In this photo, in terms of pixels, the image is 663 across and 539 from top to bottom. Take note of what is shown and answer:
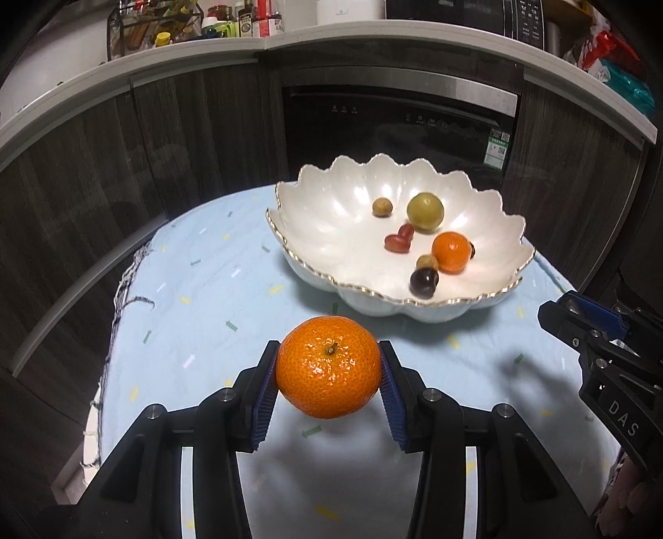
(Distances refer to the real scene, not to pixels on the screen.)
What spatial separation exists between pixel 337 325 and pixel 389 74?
56.1cm

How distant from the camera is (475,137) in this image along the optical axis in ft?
1.284

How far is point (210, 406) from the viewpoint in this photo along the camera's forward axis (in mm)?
67

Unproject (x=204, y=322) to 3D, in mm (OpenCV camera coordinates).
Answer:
(-118, 39, 220)

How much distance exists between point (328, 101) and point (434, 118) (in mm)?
266

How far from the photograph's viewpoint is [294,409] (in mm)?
167

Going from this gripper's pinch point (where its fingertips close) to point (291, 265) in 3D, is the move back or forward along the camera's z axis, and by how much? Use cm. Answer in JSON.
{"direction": "forward", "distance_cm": 6.5}

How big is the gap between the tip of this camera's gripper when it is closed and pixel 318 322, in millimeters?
31

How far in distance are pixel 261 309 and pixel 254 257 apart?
0.080m

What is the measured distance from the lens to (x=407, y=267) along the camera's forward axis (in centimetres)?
26.1

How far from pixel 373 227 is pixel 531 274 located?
223mm

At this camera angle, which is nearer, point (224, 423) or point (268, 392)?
point (224, 423)

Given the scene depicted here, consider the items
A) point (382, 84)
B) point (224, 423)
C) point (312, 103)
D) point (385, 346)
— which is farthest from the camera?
point (312, 103)

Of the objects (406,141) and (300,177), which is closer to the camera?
(300,177)

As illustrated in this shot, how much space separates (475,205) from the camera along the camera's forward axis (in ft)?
0.944

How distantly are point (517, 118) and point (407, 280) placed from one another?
430mm

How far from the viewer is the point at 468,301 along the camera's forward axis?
14.7 cm

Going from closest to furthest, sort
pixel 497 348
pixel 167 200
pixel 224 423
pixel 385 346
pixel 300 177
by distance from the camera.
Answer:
pixel 224 423 < pixel 385 346 < pixel 497 348 < pixel 300 177 < pixel 167 200

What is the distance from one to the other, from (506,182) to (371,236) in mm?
374

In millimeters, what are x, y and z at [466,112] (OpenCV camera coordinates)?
(279, -340, 370)

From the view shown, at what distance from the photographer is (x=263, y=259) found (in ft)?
0.934

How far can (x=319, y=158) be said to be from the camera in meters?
0.653

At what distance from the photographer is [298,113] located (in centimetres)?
58.4

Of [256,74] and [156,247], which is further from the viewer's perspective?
[256,74]

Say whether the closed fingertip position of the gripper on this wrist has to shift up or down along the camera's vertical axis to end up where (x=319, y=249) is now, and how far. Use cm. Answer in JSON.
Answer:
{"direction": "up", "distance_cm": 7.0}

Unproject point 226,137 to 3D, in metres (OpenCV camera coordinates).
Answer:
(-0.262, -0.370, 0.539)

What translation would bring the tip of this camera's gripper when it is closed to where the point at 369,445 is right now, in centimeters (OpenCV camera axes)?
(2.8, 7.6, 1.5)
